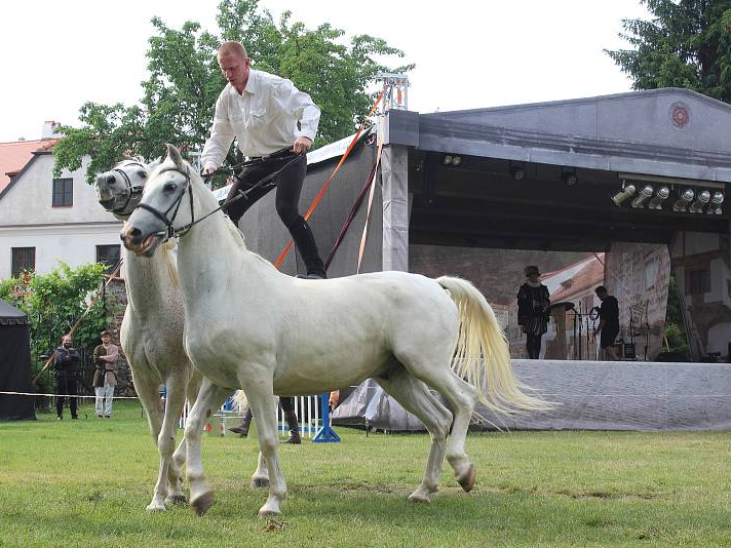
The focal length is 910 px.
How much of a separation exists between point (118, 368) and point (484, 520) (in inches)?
957

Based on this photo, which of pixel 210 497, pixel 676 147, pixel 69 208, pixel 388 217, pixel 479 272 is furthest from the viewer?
pixel 69 208

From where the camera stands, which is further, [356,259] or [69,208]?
[69,208]

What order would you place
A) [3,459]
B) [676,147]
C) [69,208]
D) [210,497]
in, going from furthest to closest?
[69,208] > [676,147] > [3,459] > [210,497]

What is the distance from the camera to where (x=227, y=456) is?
8803 mm

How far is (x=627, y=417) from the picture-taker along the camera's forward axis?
44.5 feet

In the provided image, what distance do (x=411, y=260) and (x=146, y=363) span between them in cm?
1475

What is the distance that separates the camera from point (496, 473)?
23.9 ft

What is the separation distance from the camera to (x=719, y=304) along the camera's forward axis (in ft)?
71.5

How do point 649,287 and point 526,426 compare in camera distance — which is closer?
point 526,426

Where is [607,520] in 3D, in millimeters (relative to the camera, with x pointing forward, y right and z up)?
(4982, 1321, -1349)

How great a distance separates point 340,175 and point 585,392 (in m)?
4.90

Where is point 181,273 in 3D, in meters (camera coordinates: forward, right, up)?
(5.47, -1.11, 0.00)

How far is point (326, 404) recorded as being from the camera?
10.8 m

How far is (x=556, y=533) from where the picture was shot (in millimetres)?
4638

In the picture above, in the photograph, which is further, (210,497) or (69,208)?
(69,208)

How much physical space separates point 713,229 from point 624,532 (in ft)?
59.7

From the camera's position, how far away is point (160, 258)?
5.98 meters

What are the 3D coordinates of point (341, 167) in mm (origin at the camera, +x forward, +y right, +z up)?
(14000, -371, 1632)

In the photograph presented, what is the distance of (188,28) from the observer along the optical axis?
36273mm

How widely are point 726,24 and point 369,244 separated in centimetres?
2465

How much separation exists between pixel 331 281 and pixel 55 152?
32578 mm

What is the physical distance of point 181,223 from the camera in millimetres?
5350
